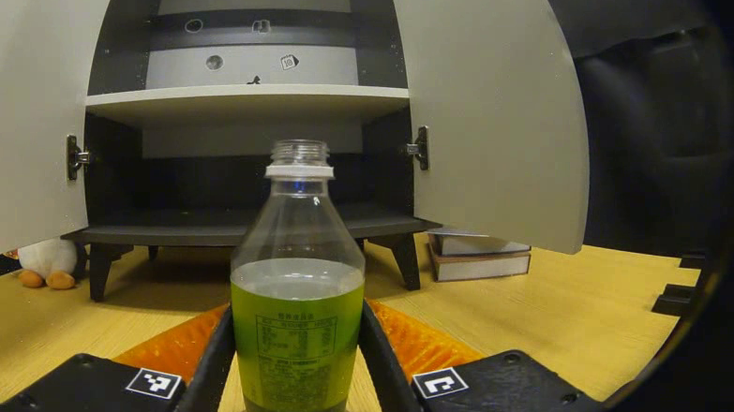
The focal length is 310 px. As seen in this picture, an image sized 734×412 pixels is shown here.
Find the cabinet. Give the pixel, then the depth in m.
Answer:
(253, 104), 0.368 m

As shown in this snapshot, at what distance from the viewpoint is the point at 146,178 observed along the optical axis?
48.6 centimetres

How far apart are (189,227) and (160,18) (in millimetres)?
562

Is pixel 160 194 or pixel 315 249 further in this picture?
pixel 160 194

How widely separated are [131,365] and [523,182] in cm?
28.6

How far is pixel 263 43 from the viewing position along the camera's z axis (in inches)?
21.15

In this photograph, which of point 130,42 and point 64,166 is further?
point 130,42

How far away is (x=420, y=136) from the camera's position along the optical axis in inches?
14.71

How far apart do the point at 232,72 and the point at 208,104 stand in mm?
264

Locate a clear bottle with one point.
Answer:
(297, 301)

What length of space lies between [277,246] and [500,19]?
10.90 inches

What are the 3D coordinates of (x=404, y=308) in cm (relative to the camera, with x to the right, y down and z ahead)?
(5.7, 16.2, 40.2)

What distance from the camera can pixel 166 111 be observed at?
341 millimetres

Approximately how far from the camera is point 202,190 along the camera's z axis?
538 mm

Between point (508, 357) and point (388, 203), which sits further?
point (388, 203)

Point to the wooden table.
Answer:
(591, 310)

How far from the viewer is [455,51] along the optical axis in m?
0.281

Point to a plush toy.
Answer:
(47,263)

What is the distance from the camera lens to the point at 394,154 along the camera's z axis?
474 millimetres

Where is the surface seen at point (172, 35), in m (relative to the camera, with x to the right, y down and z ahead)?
(-0.408, -0.421, 0.457)

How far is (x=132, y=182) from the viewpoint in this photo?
0.424 metres
